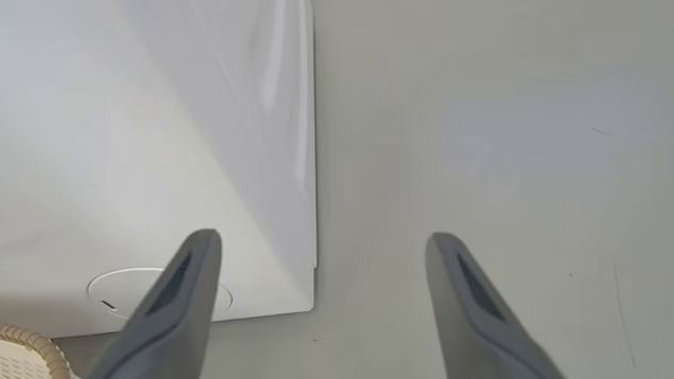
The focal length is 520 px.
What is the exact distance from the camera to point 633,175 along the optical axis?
48.9cm

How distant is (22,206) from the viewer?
1.020ft

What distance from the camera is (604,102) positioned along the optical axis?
1.768 feet

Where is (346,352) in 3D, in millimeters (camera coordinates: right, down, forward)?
(8, 135, 451)

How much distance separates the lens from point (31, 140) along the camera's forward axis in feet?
0.868

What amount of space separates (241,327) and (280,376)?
60 millimetres

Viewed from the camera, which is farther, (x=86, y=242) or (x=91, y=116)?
(x=86, y=242)

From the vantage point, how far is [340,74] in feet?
2.097

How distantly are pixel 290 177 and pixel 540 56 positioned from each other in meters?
0.330

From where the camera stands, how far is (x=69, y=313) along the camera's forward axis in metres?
0.437

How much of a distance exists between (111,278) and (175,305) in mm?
325

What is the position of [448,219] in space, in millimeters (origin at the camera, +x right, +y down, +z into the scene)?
(103, 28, 501)

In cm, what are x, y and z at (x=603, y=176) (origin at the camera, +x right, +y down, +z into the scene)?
(24.2, -1.2, 49.3)

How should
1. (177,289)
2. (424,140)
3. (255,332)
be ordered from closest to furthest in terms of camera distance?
(177,289) → (255,332) → (424,140)

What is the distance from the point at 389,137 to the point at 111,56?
378mm

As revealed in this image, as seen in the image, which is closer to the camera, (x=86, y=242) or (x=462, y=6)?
(x=86, y=242)

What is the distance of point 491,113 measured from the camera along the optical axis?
22.10 inches

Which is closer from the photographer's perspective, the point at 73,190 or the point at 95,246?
the point at 73,190

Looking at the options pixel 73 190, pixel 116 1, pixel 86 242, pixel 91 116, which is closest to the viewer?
pixel 116 1

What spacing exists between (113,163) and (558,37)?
51.3cm

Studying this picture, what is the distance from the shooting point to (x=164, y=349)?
0.299ft

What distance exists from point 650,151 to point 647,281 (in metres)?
0.132

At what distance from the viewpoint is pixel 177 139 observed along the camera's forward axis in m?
0.272
